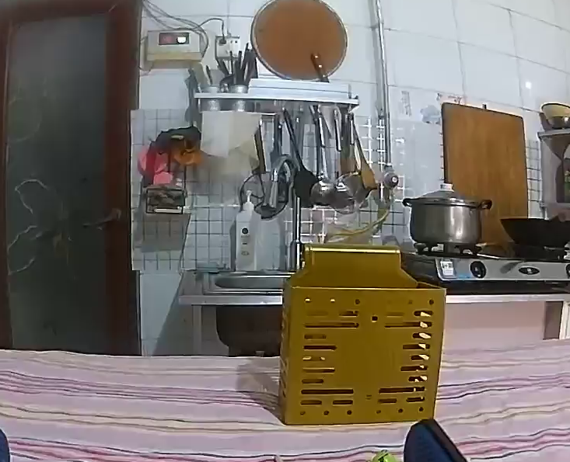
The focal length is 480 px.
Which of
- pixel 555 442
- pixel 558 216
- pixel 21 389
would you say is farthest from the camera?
pixel 558 216

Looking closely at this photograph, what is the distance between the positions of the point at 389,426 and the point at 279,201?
4.208ft

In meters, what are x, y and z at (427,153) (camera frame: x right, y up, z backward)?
(0.582, 0.322, -1.883)

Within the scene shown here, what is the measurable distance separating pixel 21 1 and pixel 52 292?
1222 mm

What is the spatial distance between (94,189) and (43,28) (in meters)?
0.72

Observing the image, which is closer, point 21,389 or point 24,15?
point 21,389

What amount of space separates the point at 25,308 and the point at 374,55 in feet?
5.63

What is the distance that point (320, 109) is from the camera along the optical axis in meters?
1.76

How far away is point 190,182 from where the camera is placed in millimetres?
1719

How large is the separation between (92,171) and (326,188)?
860 millimetres

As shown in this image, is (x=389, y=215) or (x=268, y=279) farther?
(x=389, y=215)

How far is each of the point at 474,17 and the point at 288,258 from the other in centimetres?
142.0

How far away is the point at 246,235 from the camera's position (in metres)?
1.70

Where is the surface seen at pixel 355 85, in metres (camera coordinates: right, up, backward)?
(0.290, 0.574, -1.831)

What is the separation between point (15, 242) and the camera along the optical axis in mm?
1640

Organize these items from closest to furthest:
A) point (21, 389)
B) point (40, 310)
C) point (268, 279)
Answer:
point (21, 389), point (268, 279), point (40, 310)

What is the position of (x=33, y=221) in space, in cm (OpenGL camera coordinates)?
(-94.9, 5.5, -165.1)

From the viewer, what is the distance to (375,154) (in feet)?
5.98

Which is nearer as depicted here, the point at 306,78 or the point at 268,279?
the point at 268,279

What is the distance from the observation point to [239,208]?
174.4cm

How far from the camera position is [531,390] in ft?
1.62

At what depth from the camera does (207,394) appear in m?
0.48

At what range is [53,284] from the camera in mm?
1670
